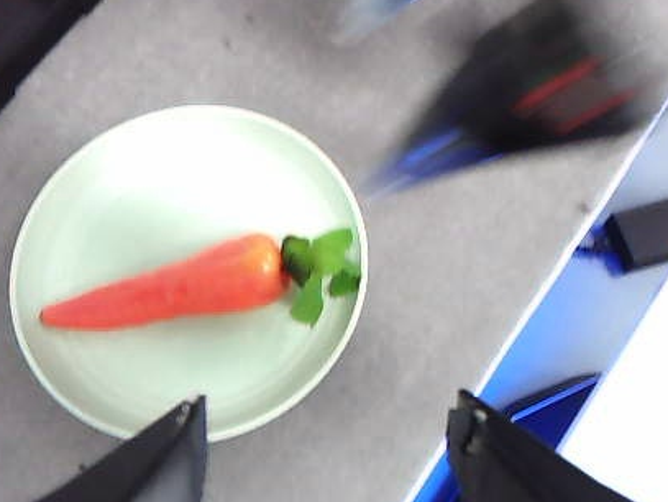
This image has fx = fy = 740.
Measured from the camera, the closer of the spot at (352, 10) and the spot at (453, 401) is the spot at (453, 401).
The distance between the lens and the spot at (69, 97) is forty-nine centimetres.
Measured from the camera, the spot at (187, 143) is forty-six centimetres away.
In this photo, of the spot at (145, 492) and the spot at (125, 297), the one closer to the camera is the spot at (145, 492).
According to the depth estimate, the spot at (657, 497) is thirty-eight centimetres from the camera.
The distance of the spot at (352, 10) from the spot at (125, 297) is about twenty-four centimetres.
